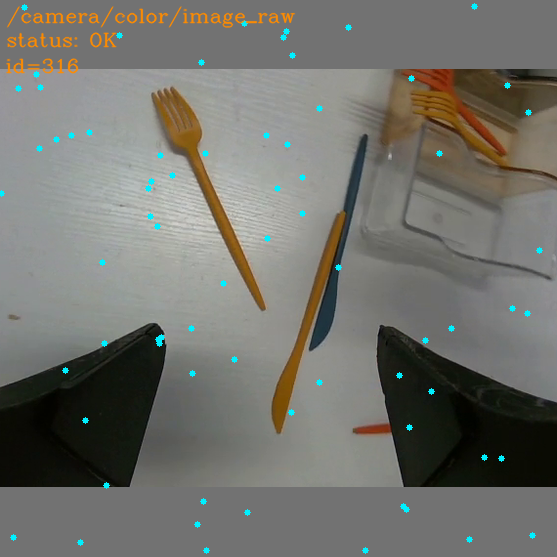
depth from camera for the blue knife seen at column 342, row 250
324mm

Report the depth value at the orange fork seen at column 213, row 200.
289mm

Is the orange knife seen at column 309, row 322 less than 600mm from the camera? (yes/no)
yes

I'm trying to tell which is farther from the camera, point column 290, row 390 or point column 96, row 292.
point column 290, row 390

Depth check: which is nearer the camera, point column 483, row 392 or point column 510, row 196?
point column 483, row 392

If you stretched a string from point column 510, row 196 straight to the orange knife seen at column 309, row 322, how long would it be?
242mm

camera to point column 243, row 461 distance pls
296mm

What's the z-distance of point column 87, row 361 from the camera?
103mm

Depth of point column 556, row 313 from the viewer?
406mm

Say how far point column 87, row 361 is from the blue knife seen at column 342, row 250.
249mm

